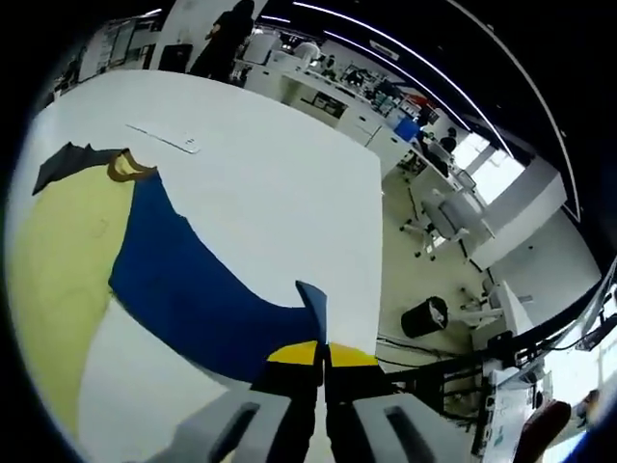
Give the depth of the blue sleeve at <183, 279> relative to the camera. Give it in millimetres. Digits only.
194
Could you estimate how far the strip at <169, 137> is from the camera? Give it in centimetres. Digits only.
31
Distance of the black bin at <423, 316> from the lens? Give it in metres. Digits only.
1.23
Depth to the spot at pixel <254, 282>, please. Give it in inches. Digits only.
10
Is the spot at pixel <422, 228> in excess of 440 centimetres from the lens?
no
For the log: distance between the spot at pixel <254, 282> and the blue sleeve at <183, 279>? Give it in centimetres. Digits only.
9
